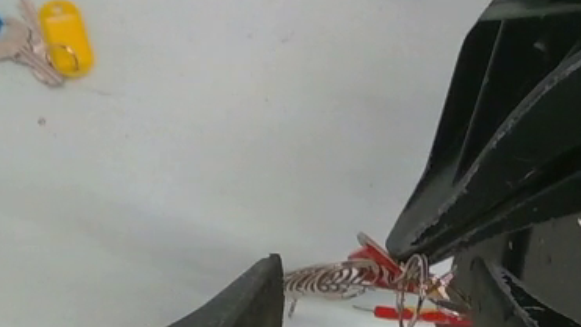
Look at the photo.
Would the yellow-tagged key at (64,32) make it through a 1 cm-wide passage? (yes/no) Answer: no
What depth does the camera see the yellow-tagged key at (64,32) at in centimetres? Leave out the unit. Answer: 34.5
